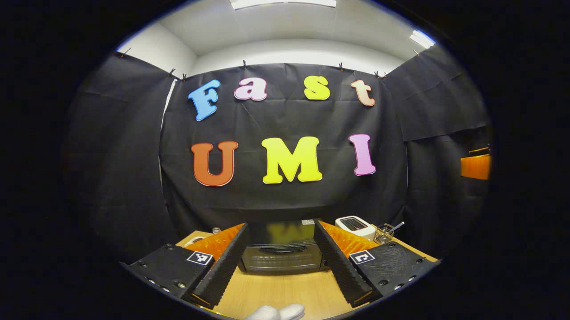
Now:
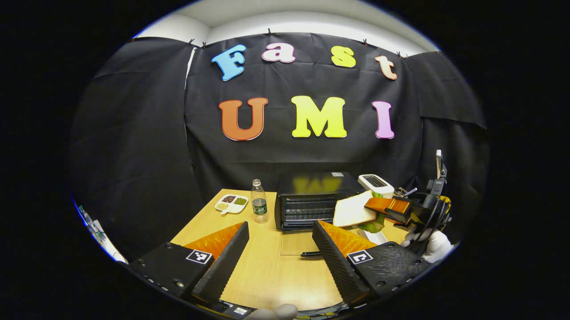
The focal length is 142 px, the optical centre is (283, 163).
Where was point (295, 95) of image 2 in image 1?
[265, 137]
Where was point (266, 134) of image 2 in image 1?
[237, 181]
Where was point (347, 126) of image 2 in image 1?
[322, 168]
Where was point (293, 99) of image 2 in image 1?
[263, 143]
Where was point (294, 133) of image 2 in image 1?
[265, 179]
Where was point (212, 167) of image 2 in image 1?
[186, 210]
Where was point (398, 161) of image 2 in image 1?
[383, 194]
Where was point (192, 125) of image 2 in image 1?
[166, 166]
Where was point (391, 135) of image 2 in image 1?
[372, 170]
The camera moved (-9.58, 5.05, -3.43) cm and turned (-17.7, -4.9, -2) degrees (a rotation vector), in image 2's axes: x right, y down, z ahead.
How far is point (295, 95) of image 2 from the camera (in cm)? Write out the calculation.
In image 1: (265, 137)
Lens distortion: too large to triangulate
Estimated depth ≈ 75.1 cm
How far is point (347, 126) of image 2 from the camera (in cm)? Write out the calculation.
In image 1: (322, 168)
Lens distortion: too large to triangulate
Estimated depth ≈ 79.2 cm
